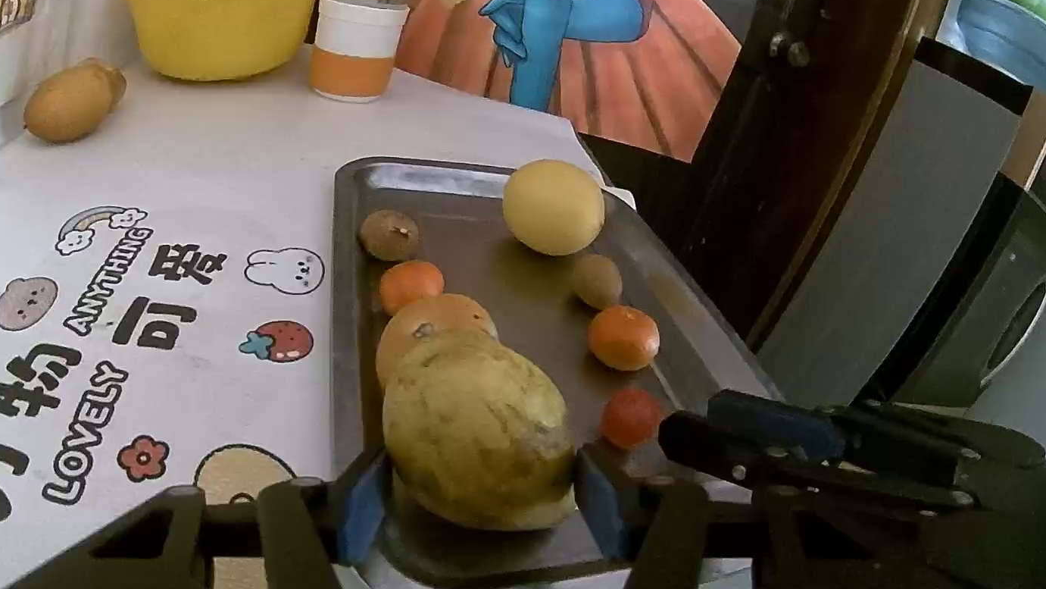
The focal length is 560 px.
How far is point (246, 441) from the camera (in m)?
0.179
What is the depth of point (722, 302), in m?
1.020
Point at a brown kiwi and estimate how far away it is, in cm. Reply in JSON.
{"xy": [389, 235], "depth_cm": 27.6}
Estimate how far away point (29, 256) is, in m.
0.212
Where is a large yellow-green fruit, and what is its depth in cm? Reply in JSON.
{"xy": [479, 440], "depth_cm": 12.1}
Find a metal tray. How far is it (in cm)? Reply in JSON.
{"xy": [539, 553], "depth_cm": 17.4}
